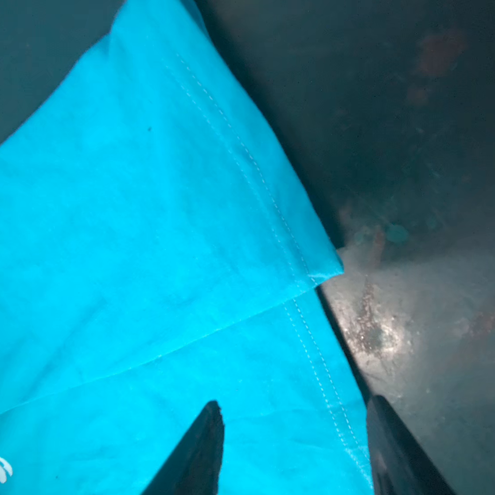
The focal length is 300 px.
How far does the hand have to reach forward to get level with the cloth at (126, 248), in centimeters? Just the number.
6.9
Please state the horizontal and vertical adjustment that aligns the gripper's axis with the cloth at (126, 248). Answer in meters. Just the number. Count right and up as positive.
-0.077, 0.023
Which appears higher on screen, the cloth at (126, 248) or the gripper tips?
the cloth at (126, 248)
